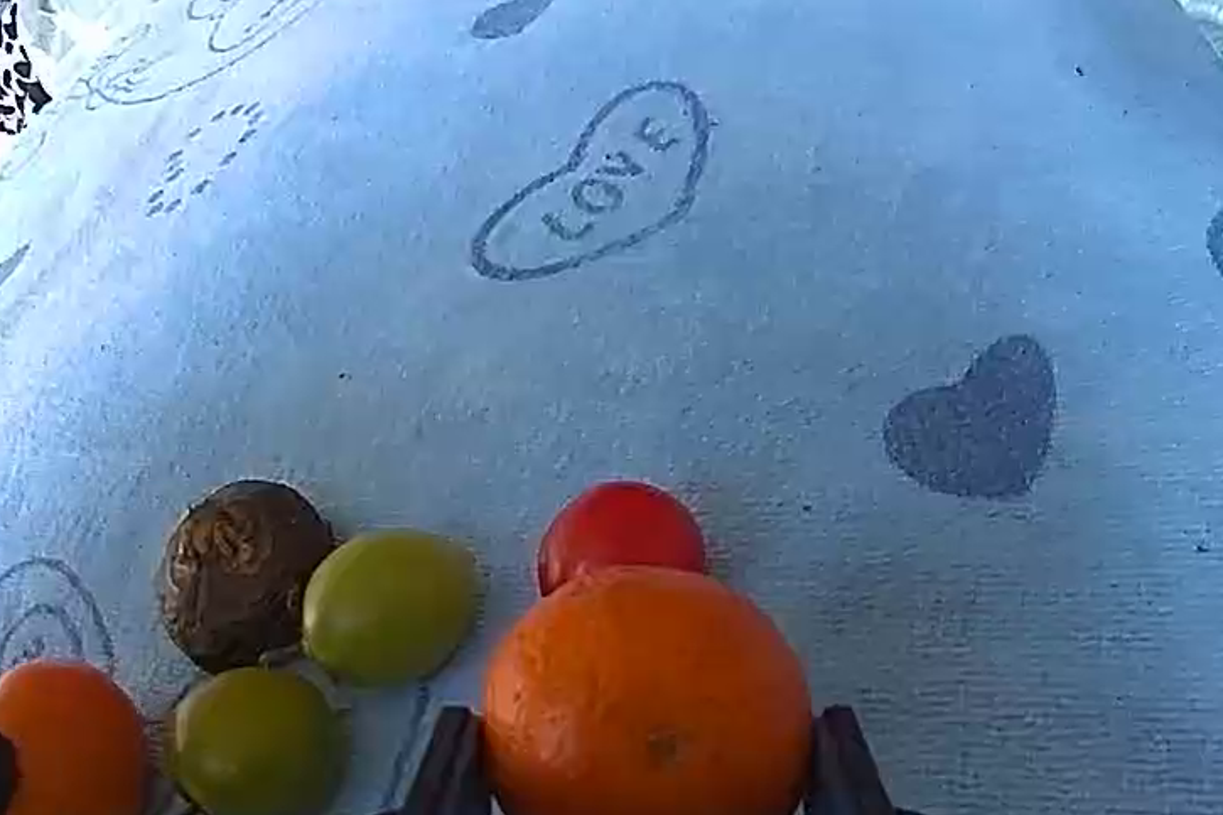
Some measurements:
### A robot computes the horizontal offset from the green fruit @ [392, 603] to the red tomato @ [626, 520] in image pixels, with x increasing rightward. Is that offset negative or positive?
positive

### If the green fruit @ [392, 603] started tipping sideways toward the round orange @ [645, 702], which side of the green fruit @ [392, 603], left or right as the camera sees it, would need a brace?
right

### If a grayscale depth render shows close things white and distant things black, which would be blacker, the round orange @ [645, 702] or the red tomato @ [626, 520]?
the red tomato

### Treating the image as a 2D array with row 0 at the bottom, is the red tomato @ [626, 520] in a lower-numbered row than the round orange @ [645, 702]?
no

